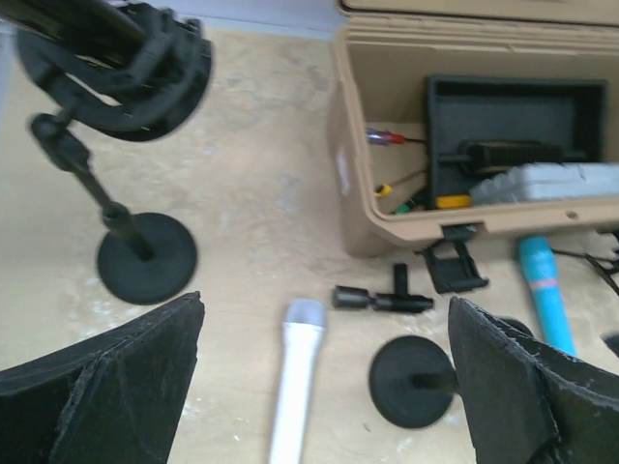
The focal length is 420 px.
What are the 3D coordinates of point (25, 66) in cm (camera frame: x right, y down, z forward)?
(-15.8, -9.3, 24.8)

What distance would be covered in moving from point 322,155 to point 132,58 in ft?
1.223

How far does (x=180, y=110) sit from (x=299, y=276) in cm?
30.7

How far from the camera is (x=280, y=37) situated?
25.35 inches

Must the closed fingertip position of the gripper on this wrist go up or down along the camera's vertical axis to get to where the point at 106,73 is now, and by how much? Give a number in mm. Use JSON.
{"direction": "up", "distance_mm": 109}

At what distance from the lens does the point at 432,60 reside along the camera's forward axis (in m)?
0.483

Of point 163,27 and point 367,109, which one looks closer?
point 163,27

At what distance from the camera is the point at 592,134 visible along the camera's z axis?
562 millimetres

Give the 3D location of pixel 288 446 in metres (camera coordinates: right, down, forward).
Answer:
(-0.021, 0.225, 0.436)

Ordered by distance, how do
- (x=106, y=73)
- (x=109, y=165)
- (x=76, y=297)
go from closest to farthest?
(x=106, y=73) < (x=76, y=297) < (x=109, y=165)

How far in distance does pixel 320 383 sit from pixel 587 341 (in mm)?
386

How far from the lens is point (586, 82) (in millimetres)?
540

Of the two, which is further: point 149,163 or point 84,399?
point 149,163

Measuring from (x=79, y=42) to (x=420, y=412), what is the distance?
0.472m

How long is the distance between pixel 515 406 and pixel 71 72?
0.258 m

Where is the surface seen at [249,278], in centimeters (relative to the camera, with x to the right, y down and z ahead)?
(-7.2, 5.8, 51.7)

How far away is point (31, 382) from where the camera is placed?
77mm

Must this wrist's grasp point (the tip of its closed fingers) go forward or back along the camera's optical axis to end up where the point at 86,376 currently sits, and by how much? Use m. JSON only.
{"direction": "back", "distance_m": 0.064}

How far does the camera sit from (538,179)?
43.7 cm

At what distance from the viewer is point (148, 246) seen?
1.568ft

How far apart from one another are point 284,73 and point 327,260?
11.42 inches

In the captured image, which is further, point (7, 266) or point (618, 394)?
point (7, 266)

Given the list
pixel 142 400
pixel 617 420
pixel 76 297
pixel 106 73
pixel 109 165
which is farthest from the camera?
pixel 109 165

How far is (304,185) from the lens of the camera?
0.568m

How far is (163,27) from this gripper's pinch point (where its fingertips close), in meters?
0.179

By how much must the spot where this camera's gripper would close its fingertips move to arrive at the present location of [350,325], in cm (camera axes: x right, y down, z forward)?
(4.6, 9.1, 36.7)

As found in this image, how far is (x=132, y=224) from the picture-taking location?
1.303 ft
